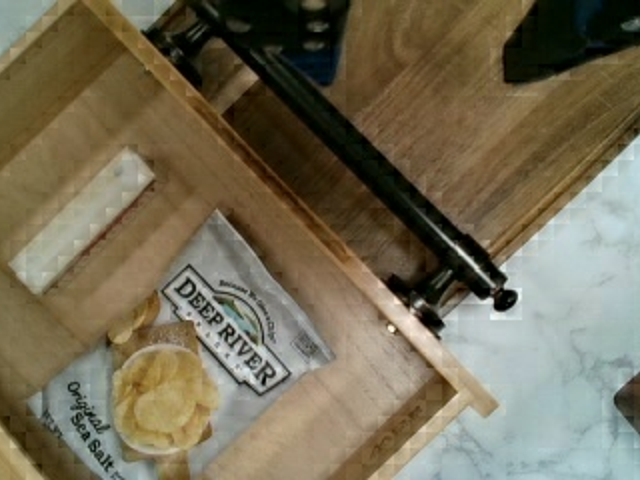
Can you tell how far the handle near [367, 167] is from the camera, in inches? 14.9 inches
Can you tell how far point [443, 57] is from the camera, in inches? 17.8 inches
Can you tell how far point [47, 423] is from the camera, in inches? 15.8 inches
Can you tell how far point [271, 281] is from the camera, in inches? 16.4 inches
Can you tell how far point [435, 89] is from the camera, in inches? 17.7 inches
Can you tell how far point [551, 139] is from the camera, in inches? 17.4 inches
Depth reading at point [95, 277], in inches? 17.4 inches
